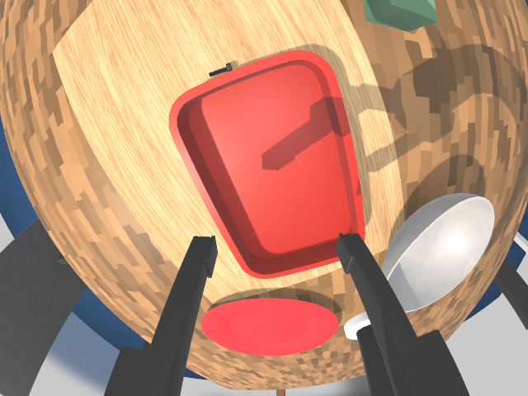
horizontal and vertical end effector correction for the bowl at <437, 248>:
9.8 inches to the right; 3.2 inches down.
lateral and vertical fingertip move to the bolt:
1.7 inches to the left; 4.5 inches up.
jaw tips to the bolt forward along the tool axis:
2.7 inches.
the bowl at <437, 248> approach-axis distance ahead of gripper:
2.5 inches.
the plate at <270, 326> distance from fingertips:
10.4 inches.
